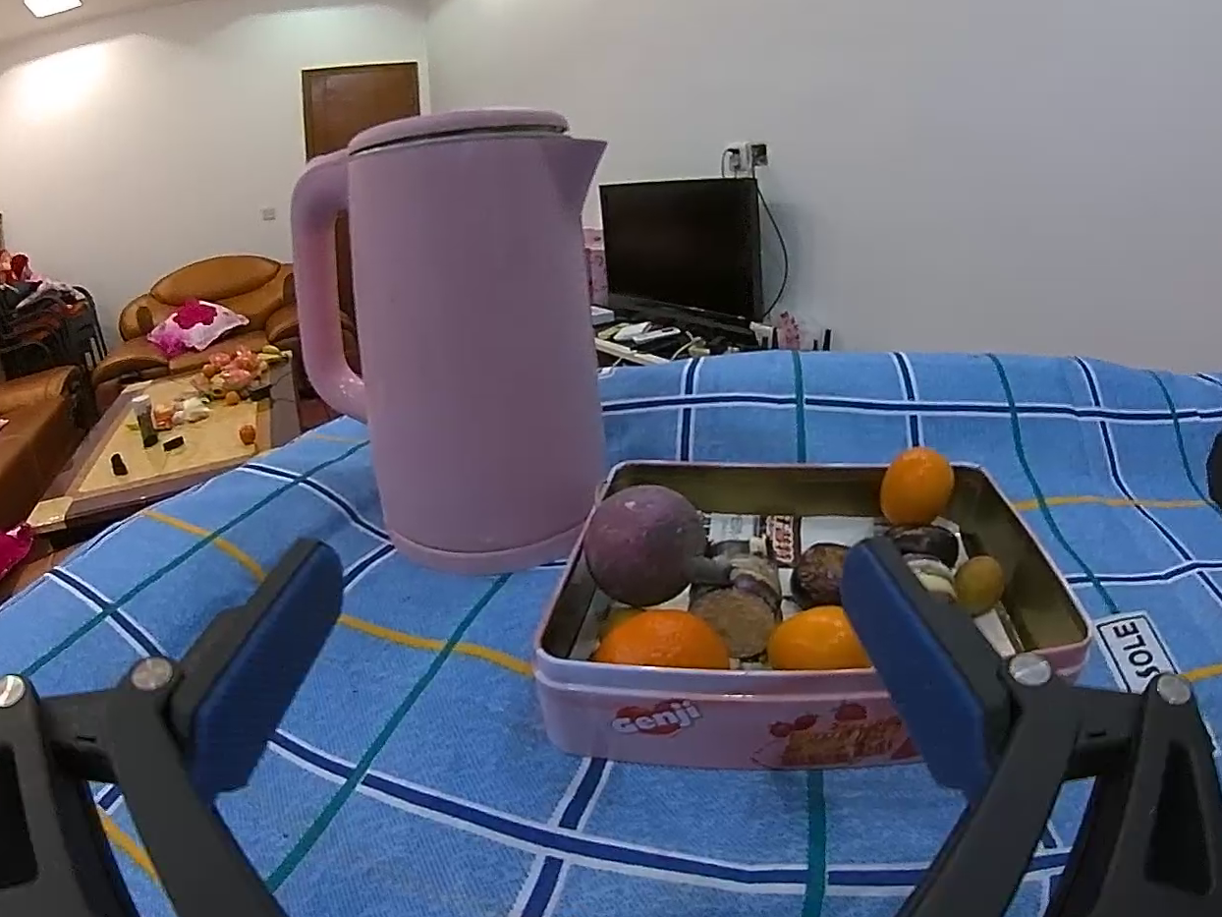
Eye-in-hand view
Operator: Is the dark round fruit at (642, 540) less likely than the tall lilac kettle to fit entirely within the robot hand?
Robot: no
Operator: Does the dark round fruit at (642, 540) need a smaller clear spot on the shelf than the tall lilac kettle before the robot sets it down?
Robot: yes
